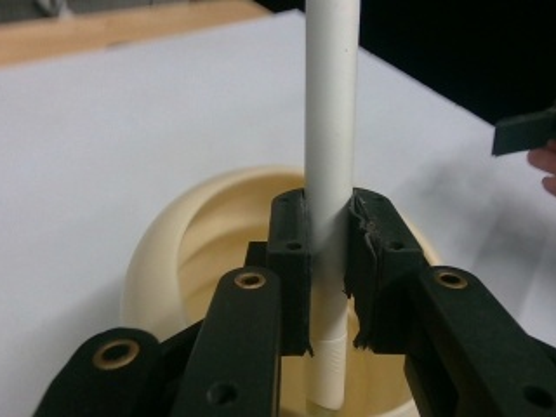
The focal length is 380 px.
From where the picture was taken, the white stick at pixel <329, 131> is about 8.5 cm away.
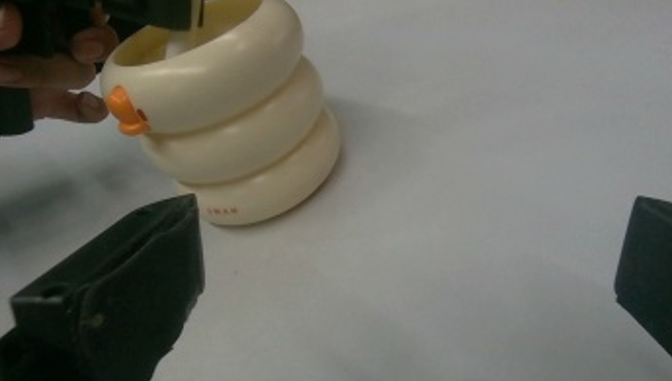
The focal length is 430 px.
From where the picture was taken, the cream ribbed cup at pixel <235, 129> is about 19.8 cm away.
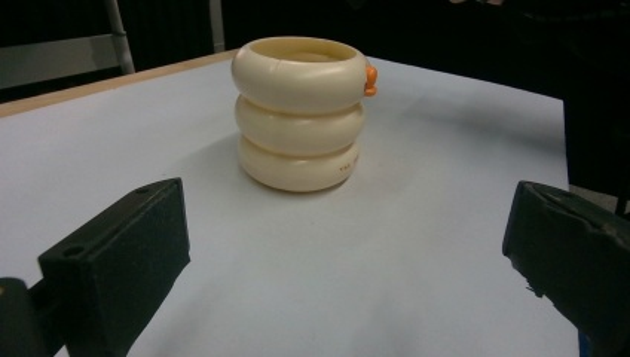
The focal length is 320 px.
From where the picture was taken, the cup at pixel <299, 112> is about 21.4 cm away.
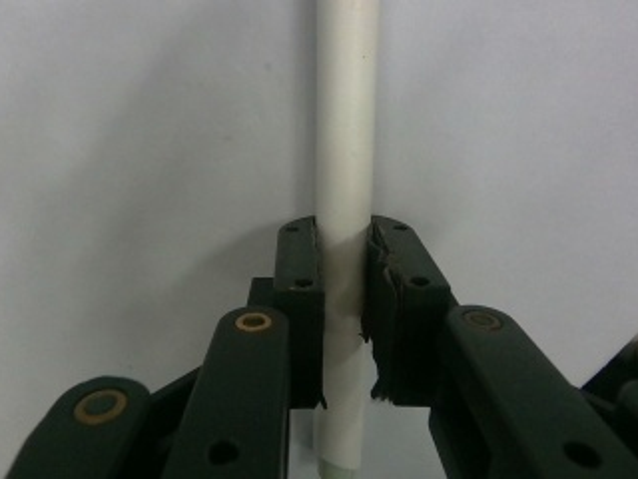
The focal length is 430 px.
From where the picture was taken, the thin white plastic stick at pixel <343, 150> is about 8.6 cm away.
